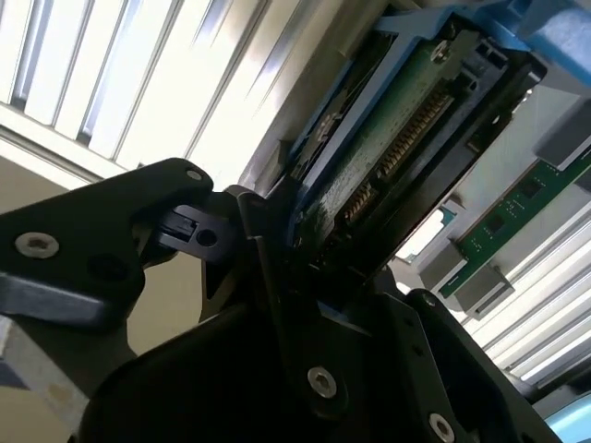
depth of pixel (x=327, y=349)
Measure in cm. 7.7
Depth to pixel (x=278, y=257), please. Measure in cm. 9.8
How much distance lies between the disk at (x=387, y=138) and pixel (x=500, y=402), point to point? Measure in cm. 7.7
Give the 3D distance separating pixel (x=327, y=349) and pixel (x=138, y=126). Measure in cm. 20.9
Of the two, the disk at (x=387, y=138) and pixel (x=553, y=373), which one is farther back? pixel (x=553, y=373)
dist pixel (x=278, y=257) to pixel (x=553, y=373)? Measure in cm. 36.9
